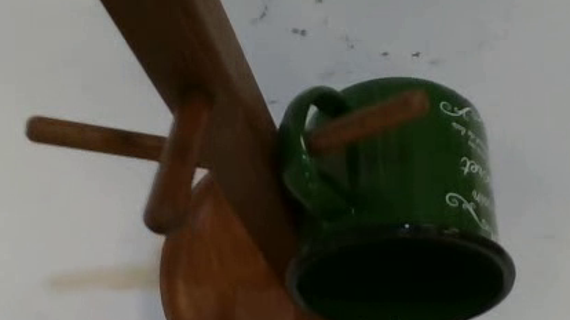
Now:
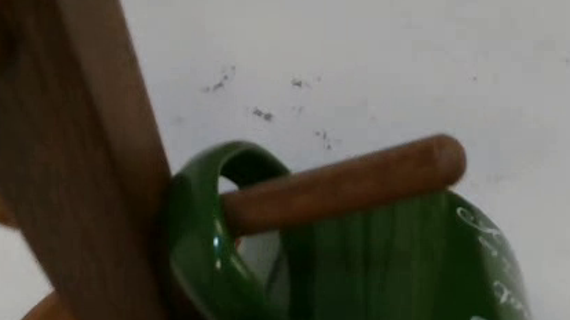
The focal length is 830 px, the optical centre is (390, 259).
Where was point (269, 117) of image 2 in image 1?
[303, 33]
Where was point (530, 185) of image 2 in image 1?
[505, 45]
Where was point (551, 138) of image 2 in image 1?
[517, 3]
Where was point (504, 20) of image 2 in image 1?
out of view
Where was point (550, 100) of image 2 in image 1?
out of view
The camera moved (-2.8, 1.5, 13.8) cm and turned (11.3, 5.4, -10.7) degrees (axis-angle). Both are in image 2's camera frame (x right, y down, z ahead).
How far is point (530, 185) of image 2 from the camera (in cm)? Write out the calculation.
Same point in image 1: (505, 45)
Lens distortion: small
With the camera's turn undone = (505, 45) rotated by (-11.3, -5.4, 10.7) degrees = (445, 230)
Parallax in x = 445 - 530 = -85 px
Pixels from centre = 445 - 390 = 55 px
Depth = (focal length × move right - pixels from centre × move ahead) / parallax = (830 × (-2.8) - 55 × 13.8) / (-85) = (-2324 - 759) / (-85) = -3083 / (-85) = 36.3 cm
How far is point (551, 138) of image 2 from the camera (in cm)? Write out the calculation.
Same point in image 1: (517, 3)
Lens distortion: small
With the camera's turn undone = (517, 3) rotated by (-11.3, -5.4, 10.7) degrees = (463, 194)
Parallax in x = 463 - 551 = -88 px
Pixels from centre = 463 - 390 = 73 px
Depth = (focal length × move right - pixels from centre × move ahead) / parallax = (830 × (-2.8) - 73 × 13.8) / (-88) = (-2324 - 1007.4) / (-88) = -3331.4 / (-88) = 37.9 cm
